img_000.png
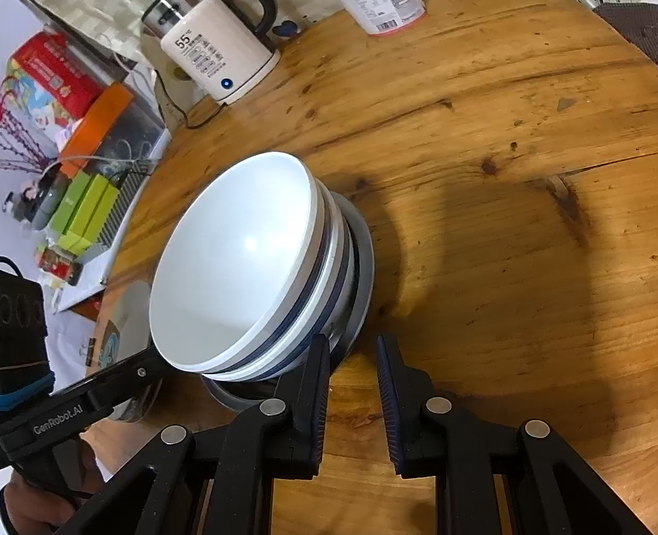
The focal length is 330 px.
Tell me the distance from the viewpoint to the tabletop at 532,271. I'd say 13.1 cm.
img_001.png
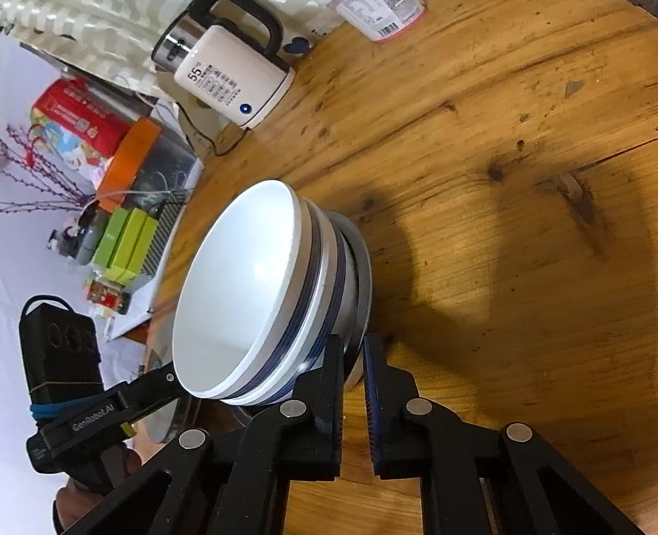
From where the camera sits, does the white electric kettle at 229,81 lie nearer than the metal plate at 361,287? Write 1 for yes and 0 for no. 0
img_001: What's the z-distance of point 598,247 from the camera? Approximately 10.0 cm.
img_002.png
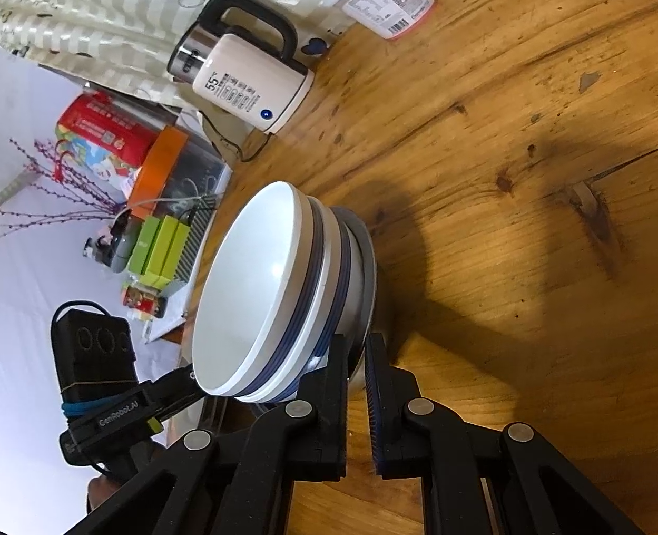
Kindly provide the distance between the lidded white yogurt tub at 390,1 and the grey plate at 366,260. About 30.0 cm.
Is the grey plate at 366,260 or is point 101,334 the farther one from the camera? Point 101,334 is further.
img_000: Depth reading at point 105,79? I'd estimate 62.0 cm.
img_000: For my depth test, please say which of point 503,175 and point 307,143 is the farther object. Point 307,143, it's more distant.
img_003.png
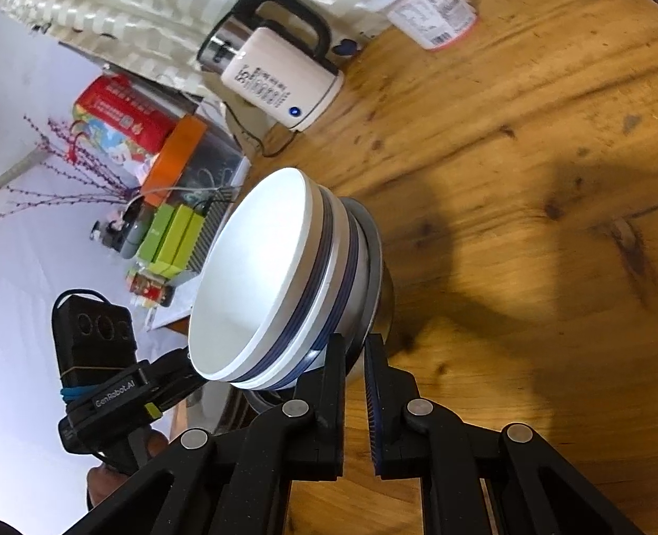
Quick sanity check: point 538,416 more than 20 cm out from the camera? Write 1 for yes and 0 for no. 0
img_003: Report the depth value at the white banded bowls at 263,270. Roughly 19.0 cm from the viewpoint.
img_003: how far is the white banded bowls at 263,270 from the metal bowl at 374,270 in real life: Roughly 8.0 cm.
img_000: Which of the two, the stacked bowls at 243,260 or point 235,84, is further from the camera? Point 235,84 sits farther back.
